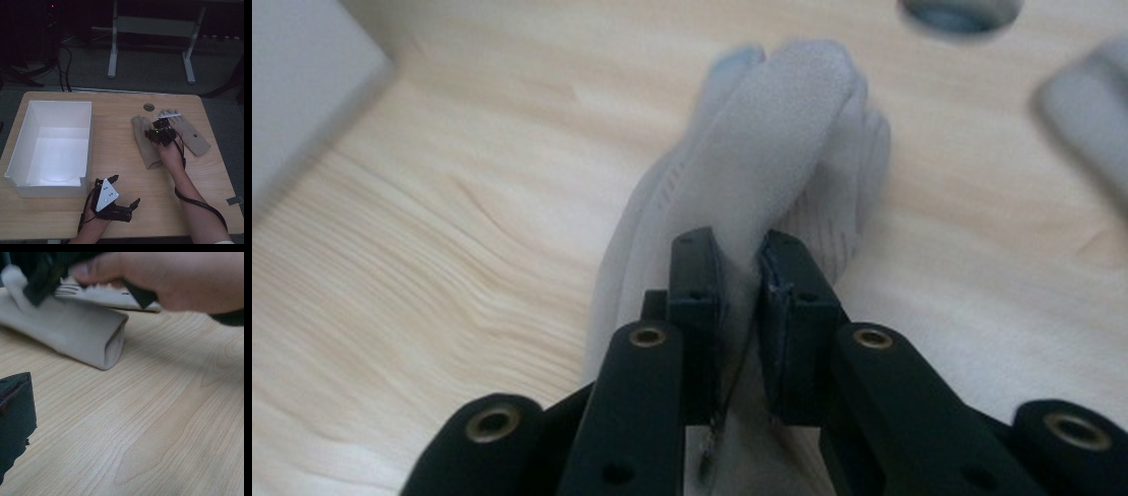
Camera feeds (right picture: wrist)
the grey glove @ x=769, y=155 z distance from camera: 4.5 in
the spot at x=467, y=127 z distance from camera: 7.8 in
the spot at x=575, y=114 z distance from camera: 7.7 in
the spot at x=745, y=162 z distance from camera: 4.6 in
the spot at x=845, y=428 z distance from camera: 2.7 in
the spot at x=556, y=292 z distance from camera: 6.3 in
